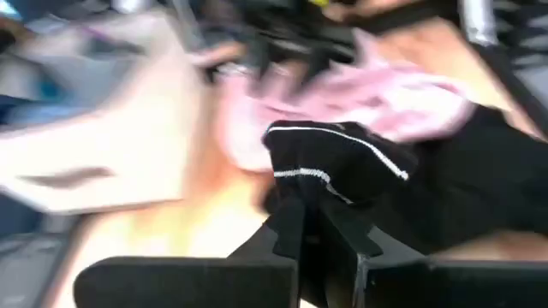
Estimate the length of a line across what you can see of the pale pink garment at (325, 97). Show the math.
Physical span ≈ 34.8 cm
Edge pixels: (219, 118), (440, 76)
Span in the image = √((440 - 219)² + (118 - 76)²) = 225 px
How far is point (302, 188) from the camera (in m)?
0.106
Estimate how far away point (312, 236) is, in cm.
9.3
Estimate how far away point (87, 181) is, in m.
0.437
